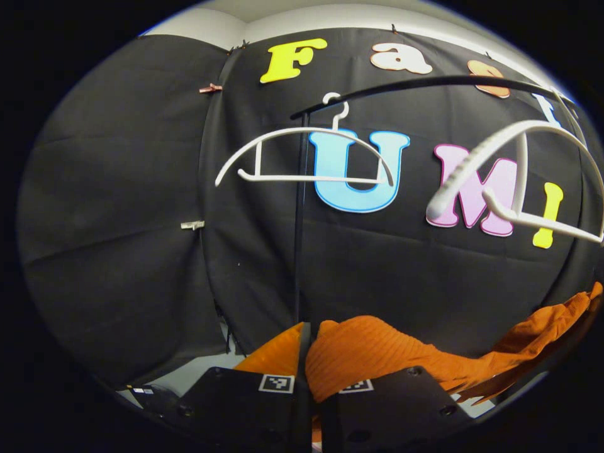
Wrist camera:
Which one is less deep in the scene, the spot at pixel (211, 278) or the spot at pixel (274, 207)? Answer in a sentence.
Of the spot at pixel (274, 207) and the spot at pixel (211, 278), the one nearer the lens is the spot at pixel (274, 207).
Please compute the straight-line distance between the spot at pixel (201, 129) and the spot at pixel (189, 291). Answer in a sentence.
The spot at pixel (201, 129) and the spot at pixel (189, 291) are 85.9 cm apart.
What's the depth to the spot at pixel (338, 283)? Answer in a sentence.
The scene depth at the spot at pixel (338, 283) is 73.4 cm.
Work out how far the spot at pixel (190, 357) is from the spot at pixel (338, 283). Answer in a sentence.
The 3D distance between the spot at pixel (190, 357) and the spot at pixel (338, 283) comes to 104.0 cm.
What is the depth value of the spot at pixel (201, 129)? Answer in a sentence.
The spot at pixel (201, 129) is at a depth of 75.6 cm.
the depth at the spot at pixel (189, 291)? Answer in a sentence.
Along the camera's viewing axis, the spot at pixel (189, 291) is 80.2 cm out.
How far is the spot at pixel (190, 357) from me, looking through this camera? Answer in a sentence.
The camera sees the spot at pixel (190, 357) at a depth of 81.9 cm.
